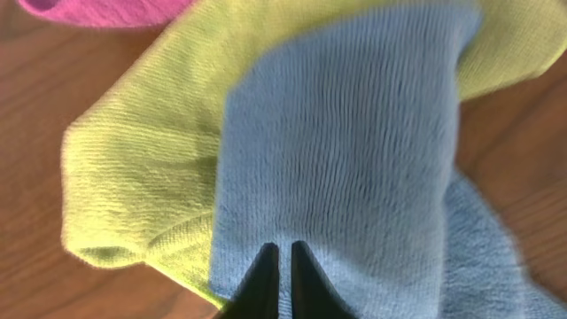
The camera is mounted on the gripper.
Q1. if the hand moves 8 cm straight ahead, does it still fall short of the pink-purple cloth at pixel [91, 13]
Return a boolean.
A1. True

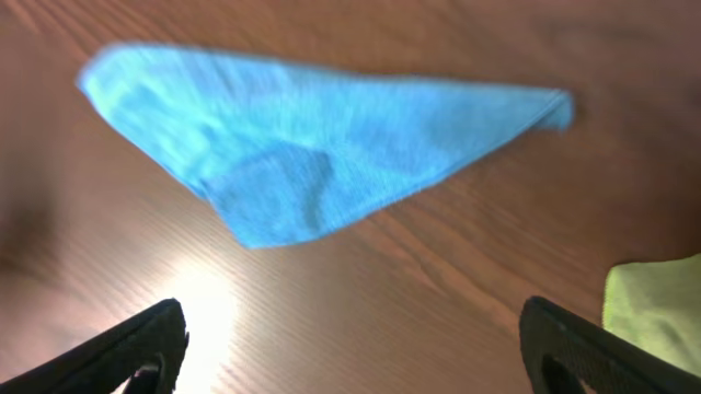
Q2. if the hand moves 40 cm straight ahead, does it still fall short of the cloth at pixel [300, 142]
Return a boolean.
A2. False

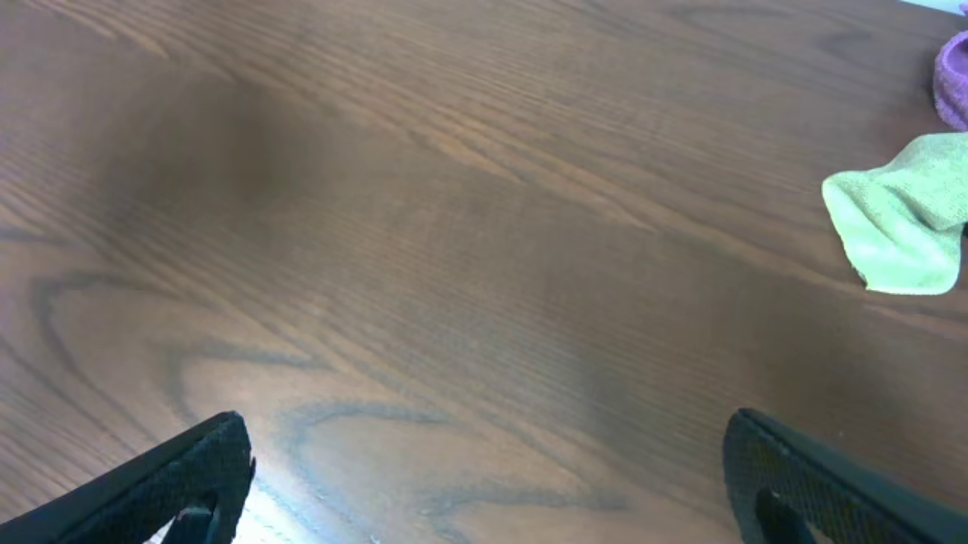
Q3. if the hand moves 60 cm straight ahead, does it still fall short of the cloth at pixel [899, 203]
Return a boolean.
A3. False

